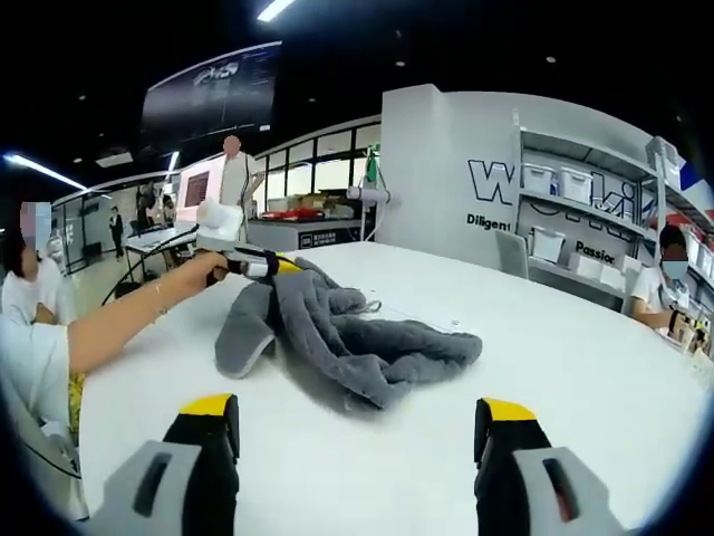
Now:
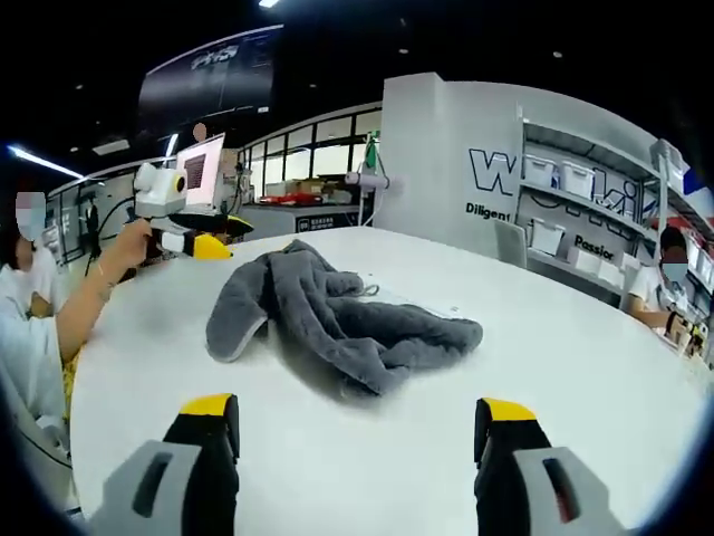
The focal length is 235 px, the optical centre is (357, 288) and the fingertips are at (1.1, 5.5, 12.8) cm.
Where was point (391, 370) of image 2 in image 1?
[393, 384]
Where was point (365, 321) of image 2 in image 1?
[367, 339]
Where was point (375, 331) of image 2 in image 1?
[377, 348]
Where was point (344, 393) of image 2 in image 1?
[348, 407]
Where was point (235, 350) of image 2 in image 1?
[244, 367]
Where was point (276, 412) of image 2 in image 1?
[283, 426]
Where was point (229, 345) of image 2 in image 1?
[238, 362]
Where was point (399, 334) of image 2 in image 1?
[401, 350]
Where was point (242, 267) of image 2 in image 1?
[248, 287]
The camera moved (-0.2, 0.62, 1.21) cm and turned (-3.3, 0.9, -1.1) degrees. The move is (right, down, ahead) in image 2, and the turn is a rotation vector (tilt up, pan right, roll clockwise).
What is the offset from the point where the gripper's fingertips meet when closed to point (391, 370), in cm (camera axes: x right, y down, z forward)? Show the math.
Same point in image 1: (393, 384)
Lens distortion: small
With the camera's turn undone = (393, 384) rotated by (3.3, -0.9, 1.1) degrees = (387, 369)
Parallax in x = 387 - 391 = -4 px, too small to triangulate
Depth ≈ 22.9 cm
Right of the camera ≈ 3.4 cm
Down from the camera ≈ 8.3 cm
Offset = (right, down, depth) - fingertips = (3.4, 8.3, 22.9) - (1.1, 5.5, 12.8) = (2.3, 2.8, 10.1) cm
Between the fingers? no
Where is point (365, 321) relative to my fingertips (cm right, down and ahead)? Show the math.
Same point in image 1: (367, 339)
Lens distortion: small
With the camera's turn undone = (367, 339) rotated by (3.3, -0.9, 1.1) degrees = (362, 325)
Parallax in y = 325 - 321 = 4 px, too small to triangulate
Depth ≈ 28.4 cm
Right of the camera = (x - centre x) · depth / focal length = (365 - 357) · 28.4 / 235 = 1.0 cm
Down from the camera = (y - centre y) · depth / focal length = (321 - 288) · 28.4 / 235 = 4.0 cm
Offset = (right, down, depth) - fingertips = (1.0, 4.0, 28.4) - (1.1, 5.5, 12.8) = (-0.1, -1.5, 15.6) cm
Between the fingers? no
